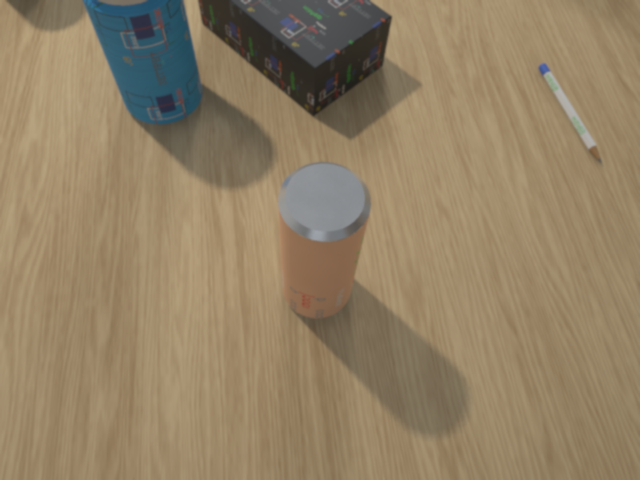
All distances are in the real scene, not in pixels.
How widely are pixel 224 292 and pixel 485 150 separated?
0.872ft

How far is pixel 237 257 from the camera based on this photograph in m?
0.435

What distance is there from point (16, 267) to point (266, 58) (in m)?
0.276

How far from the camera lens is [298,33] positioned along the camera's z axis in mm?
468

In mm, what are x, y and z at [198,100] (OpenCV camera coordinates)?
(-110, -126, 493)

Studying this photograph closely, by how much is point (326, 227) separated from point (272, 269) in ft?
0.470

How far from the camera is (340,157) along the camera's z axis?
484 millimetres

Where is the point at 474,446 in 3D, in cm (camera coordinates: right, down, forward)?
(10.6, 14.3, 37.5)

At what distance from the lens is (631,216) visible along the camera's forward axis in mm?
468

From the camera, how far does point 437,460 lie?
0.370 m

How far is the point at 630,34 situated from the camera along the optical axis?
1.882 feet

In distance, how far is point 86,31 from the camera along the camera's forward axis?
0.543 m

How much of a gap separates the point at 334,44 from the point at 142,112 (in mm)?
176

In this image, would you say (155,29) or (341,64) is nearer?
(155,29)

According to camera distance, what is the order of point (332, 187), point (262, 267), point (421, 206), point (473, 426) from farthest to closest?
point (421, 206) → point (262, 267) → point (473, 426) → point (332, 187)

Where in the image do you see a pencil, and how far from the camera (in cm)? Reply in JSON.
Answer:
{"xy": [570, 110], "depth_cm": 51.1}

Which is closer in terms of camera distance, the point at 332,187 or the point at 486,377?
the point at 332,187

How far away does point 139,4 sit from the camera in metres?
0.382
